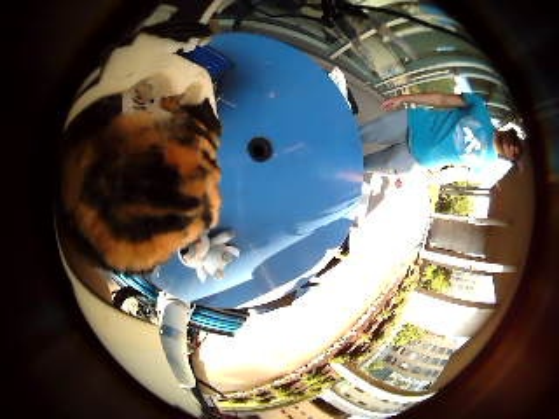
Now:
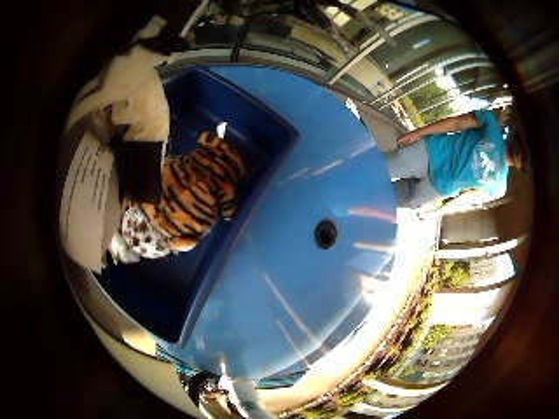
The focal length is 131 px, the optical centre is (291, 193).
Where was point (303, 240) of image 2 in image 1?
[236, 147]
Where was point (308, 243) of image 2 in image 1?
[239, 152]
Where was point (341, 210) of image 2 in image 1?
[282, 136]
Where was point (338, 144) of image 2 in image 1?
[293, 87]
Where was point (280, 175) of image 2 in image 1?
[228, 99]
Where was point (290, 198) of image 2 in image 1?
[232, 114]
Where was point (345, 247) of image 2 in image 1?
[281, 169]
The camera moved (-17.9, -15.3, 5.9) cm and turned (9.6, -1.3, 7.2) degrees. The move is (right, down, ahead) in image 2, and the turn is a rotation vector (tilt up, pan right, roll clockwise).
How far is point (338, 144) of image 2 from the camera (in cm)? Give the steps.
In image 1: (293, 87)
Lens distortion: too large to triangulate
Depth ≈ 39.4 cm
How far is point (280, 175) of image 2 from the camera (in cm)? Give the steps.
In image 1: (228, 99)
Lens distortion: too large to triangulate
Depth ≈ 28.5 cm
